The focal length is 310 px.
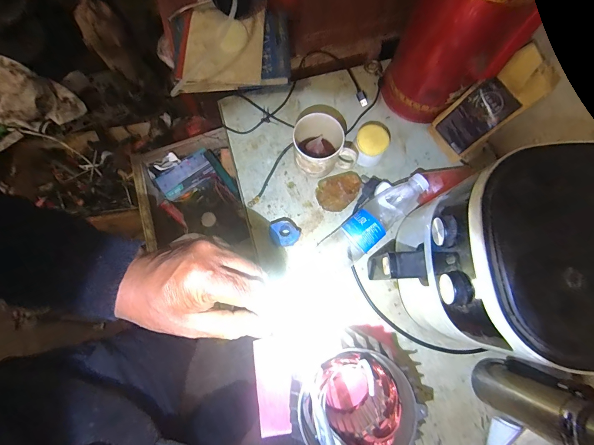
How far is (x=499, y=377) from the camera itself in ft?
1.547

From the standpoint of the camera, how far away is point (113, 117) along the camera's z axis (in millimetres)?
1231

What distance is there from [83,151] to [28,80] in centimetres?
29.5

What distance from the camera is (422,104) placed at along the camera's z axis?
1.858 ft

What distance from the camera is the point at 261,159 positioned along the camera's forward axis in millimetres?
600

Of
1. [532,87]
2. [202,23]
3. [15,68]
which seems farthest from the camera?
[15,68]

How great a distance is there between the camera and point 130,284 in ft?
0.821

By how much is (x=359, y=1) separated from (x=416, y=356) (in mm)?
601

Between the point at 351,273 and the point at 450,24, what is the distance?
16.37 inches

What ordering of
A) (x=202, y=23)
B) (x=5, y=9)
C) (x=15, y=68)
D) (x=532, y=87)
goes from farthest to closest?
1. (x=5, y=9)
2. (x=15, y=68)
3. (x=202, y=23)
4. (x=532, y=87)

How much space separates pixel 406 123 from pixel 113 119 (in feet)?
3.782

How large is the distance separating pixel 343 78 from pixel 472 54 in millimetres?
246

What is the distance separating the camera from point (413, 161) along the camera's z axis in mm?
601

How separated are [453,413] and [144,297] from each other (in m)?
0.523

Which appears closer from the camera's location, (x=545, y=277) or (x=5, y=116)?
(x=545, y=277)

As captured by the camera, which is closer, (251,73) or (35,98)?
(251,73)

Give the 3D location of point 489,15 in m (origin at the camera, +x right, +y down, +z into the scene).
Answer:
(0.258, -0.276, 0.414)

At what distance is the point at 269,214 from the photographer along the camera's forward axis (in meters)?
0.576

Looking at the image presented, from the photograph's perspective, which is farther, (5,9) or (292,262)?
(5,9)

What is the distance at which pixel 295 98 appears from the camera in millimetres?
624

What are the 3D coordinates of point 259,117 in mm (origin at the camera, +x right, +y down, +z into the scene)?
(-75, -209, 616)

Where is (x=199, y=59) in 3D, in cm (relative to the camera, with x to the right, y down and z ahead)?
(-17.3, -28.8, 54.9)

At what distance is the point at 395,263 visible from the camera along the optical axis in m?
0.412
